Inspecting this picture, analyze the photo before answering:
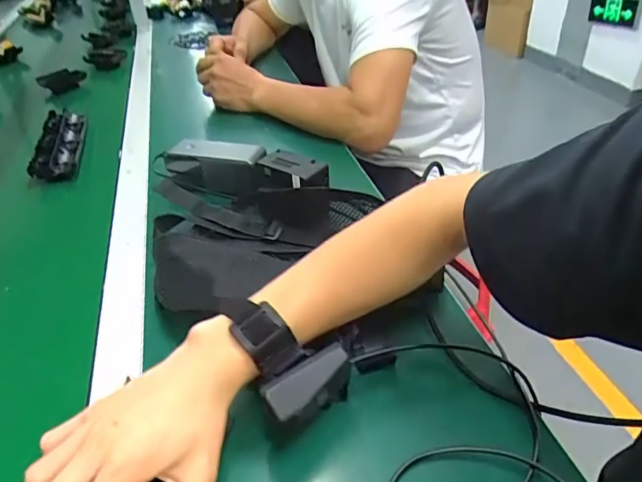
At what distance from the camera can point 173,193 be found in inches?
23.60

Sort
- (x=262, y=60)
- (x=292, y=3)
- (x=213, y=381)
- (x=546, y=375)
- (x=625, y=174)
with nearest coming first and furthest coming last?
(x=625, y=174)
(x=213, y=381)
(x=546, y=375)
(x=292, y=3)
(x=262, y=60)

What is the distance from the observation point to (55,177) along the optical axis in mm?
730

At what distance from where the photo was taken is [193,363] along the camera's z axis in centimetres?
35.3

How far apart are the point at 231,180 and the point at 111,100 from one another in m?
0.509

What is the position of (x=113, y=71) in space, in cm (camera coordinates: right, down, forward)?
(-46.9, -38.2, 113.1)

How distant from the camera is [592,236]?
27.8 centimetres

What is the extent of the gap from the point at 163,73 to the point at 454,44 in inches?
28.51

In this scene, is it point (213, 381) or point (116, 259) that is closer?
point (213, 381)

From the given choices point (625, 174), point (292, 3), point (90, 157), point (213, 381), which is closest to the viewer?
point (625, 174)

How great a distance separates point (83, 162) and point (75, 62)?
102.7 centimetres

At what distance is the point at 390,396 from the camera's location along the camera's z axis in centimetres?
40.6

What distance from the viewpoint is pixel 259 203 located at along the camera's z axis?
58.6cm

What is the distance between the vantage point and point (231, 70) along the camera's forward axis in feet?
2.870

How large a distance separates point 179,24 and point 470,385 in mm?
1430

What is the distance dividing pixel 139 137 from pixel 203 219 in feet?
0.974

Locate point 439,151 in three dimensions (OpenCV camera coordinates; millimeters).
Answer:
(239, -181, 1011)

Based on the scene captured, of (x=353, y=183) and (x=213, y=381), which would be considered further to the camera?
(x=353, y=183)

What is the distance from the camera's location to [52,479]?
301 mm

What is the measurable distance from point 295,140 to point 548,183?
0.551 meters

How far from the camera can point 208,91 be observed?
91.1 centimetres

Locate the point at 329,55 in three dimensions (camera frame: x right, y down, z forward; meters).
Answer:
(0.018, -0.384, 1.034)
